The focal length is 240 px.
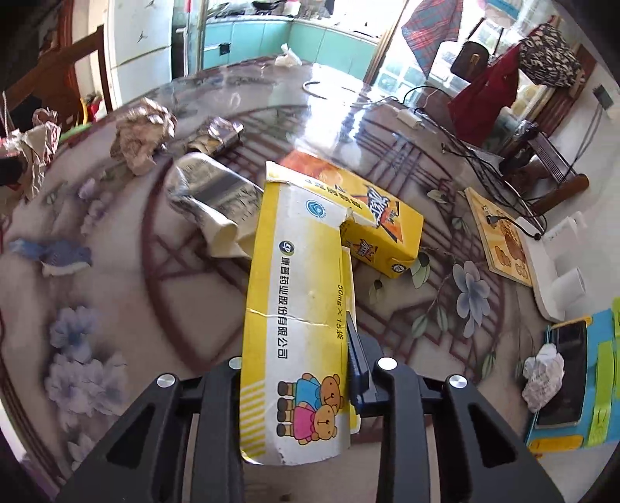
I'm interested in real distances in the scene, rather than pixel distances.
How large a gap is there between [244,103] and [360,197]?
25.8 centimetres

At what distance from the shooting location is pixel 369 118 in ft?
1.152

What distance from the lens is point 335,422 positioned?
0.071 metres

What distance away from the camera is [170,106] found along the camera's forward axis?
0.264 metres

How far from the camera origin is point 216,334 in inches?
5.79

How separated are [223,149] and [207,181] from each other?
0.080 meters

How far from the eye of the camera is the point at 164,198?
186 mm

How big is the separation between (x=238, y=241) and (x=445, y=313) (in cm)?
19.4

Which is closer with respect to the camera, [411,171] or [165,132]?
[165,132]

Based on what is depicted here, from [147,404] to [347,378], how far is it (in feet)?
0.237

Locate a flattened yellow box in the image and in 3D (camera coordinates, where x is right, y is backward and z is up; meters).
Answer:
[298, 310], at (-0.004, -0.085, -0.018)

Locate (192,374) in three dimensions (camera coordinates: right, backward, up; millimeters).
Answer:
(-78, -130, -75)

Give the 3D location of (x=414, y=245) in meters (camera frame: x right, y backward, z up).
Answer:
(0.080, -0.174, 0.012)

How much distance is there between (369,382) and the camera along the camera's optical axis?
74 mm

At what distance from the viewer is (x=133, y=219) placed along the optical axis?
0.555ft

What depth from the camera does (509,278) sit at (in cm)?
25.0

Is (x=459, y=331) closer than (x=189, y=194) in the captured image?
No
